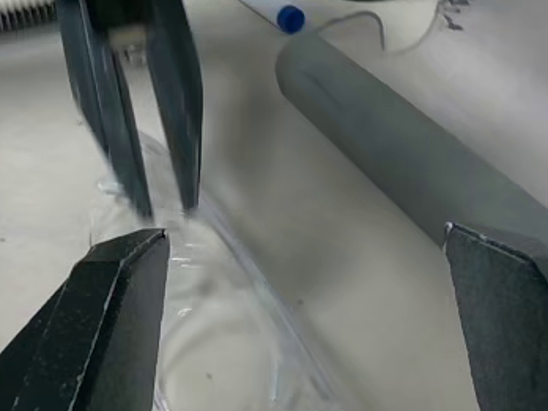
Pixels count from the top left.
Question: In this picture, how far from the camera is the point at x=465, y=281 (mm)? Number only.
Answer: 99

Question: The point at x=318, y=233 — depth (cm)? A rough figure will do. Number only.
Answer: 21

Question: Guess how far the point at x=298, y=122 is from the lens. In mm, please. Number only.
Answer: 256

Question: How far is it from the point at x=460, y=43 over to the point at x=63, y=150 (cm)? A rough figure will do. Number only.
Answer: 18

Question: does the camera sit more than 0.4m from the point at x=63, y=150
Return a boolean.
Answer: false

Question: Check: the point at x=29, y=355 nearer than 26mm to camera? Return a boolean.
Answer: false

